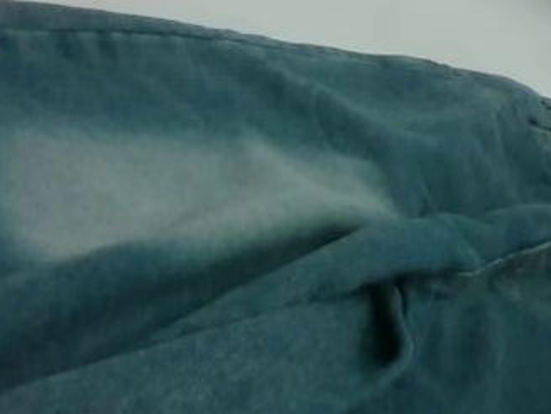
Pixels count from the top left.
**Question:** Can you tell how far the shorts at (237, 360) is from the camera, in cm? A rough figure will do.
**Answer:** 29 centimeters.

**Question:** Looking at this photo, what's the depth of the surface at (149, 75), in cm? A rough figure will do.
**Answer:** 43 centimeters.

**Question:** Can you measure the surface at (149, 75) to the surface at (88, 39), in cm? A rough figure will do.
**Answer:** 3 centimeters.

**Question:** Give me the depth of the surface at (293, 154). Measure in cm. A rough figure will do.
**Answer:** 43 centimeters.

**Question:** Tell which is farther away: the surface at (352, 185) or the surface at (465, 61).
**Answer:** The surface at (465, 61).

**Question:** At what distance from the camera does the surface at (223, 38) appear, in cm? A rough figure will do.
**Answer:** 48 centimeters.

